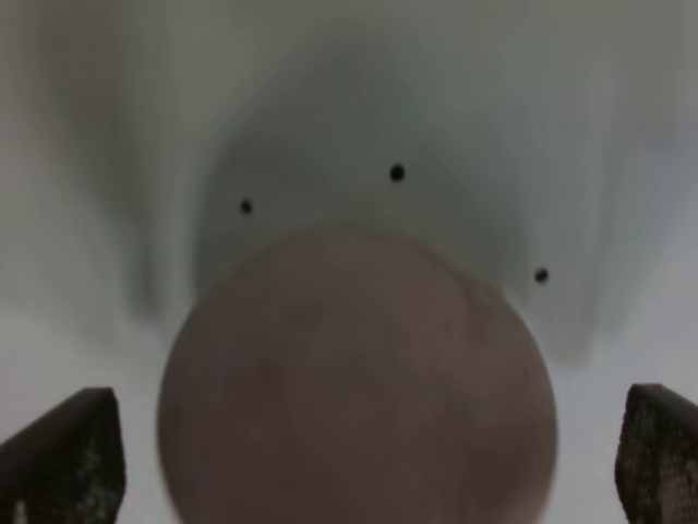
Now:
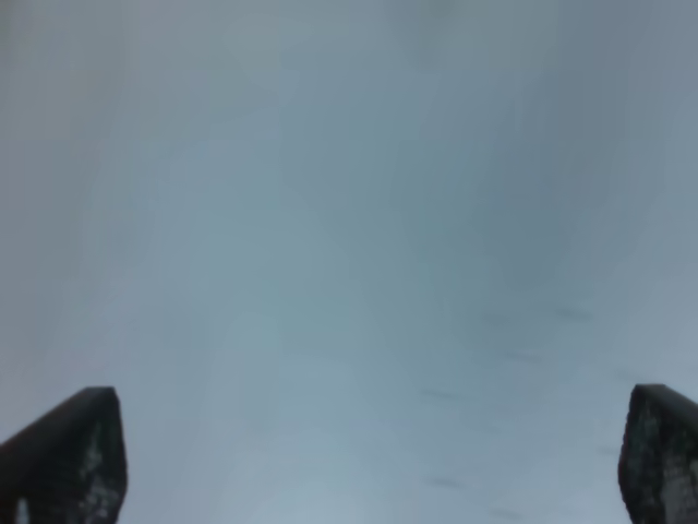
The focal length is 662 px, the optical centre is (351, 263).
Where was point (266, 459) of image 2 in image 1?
out of view
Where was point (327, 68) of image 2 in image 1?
out of view
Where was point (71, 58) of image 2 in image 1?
out of view
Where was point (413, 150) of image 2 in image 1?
out of view
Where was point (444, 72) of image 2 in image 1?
out of view
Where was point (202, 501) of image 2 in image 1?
out of view
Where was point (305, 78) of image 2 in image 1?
out of view
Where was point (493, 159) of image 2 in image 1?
out of view
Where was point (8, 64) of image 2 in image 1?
out of view
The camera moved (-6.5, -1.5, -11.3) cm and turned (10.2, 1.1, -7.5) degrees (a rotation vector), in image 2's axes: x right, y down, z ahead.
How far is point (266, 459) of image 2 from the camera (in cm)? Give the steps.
Same point in image 1: out of view, so can't triangulate
Depth by eye ≈ 25.4 cm
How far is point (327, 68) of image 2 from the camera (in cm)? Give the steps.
Same point in image 1: out of view, so can't triangulate
Depth by eye ≈ 22.9 cm
